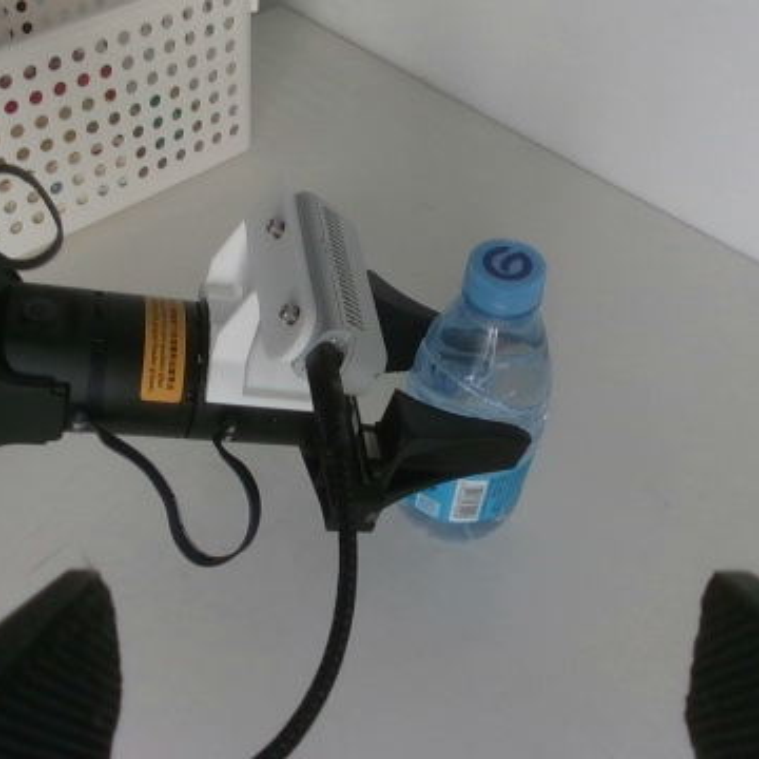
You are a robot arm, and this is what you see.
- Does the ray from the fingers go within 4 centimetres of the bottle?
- No
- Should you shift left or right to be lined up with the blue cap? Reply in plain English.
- I'm going with right.
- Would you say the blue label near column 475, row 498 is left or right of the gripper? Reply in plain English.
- The answer is right.
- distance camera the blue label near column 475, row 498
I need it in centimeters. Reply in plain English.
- The blue label near column 475, row 498 sits about 44.3 centimetres away.
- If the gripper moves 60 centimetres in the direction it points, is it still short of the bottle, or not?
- No
